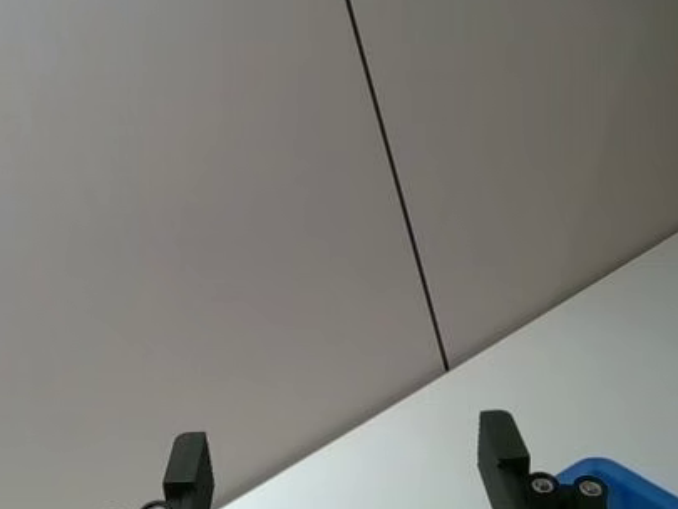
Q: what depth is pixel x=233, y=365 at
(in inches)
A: 21.8 inches or so.
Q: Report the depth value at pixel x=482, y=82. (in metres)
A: 0.615 metres, roughly.
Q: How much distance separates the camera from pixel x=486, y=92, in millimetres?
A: The depth is 619 millimetres.
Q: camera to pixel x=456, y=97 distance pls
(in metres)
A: 0.605 metres or so.
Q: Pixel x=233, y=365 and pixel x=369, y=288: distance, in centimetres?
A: Best guess: 14.0 centimetres.
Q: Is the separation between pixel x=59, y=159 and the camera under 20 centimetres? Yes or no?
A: no
